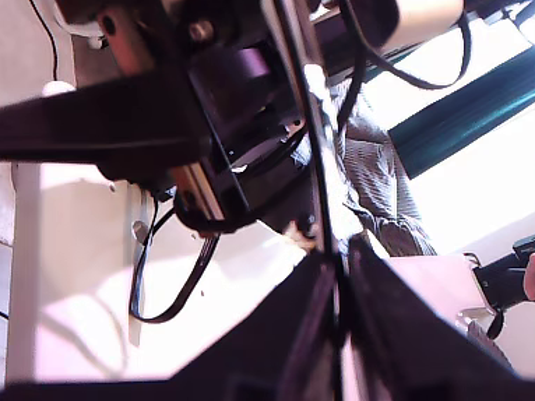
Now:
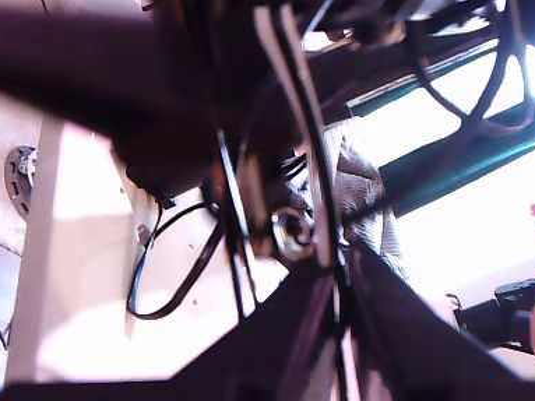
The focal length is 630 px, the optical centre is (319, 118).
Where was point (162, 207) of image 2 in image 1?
[158, 200]
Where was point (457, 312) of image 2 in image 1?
[477, 270]
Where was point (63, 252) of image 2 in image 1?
[55, 260]
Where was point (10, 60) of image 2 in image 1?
moved
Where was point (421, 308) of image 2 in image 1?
on the gripper
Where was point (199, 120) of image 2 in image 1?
moved
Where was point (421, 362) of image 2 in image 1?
on the gripper
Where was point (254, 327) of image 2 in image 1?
on the gripper
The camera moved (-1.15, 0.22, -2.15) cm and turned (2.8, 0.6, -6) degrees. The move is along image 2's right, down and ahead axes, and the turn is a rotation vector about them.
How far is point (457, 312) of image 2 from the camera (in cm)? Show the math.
Same point in image 1: (477, 270)
Lens distortion: small
Corrected for the turn = (477, 270) rotated by (-2.8, -0.6, 6) degrees = (454, 318)
Shift in y = 318 - 312 = 6 px, too small to triangulate
Depth by eye ≈ 86.1 cm
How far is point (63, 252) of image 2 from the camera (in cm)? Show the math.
Same point in image 1: (55, 260)
Lens distortion: small
Corrected for the turn = (55, 260) rotated by (-2.8, -0.6, 6) degrees = (29, 264)
Shift in x = 29 - 63 = -34 px
Pixels from centre = 29 - 319 = -290 px
Depth = (focal length · move right - pixels from centre · move ahead) / shift = (630 · (-1.15) - (-290) · (-2.15)) / (-34) = (-724.5 - 623.5) / (-34) = -1348 / (-34) = 39.6 cm
